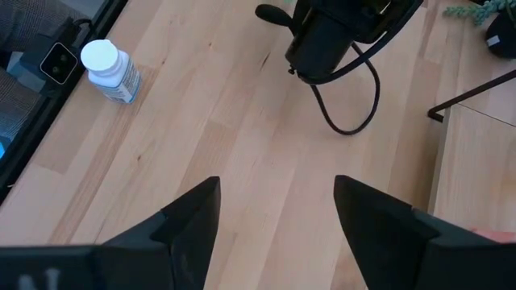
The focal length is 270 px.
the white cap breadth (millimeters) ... 40
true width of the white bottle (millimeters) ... 52
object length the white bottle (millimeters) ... 83
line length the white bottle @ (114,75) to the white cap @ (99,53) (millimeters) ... 27
